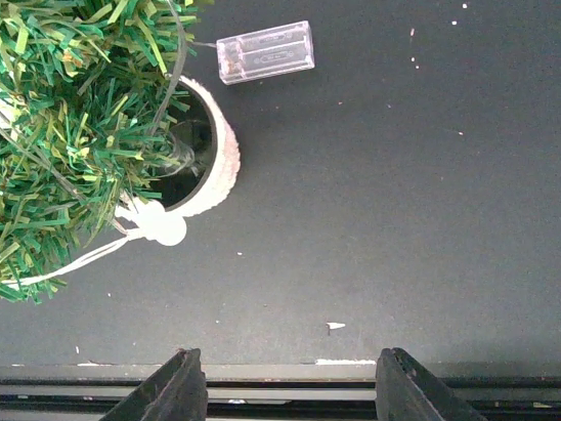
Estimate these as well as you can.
Input: Looking at the image, is the small white disc at 167,227 situated on the gripper's left or right?
Output: left
Input: How far forward along the tool axis does the small white disc at 167,227 sit relative to the gripper's fingertips?
Output: about 0.09 m
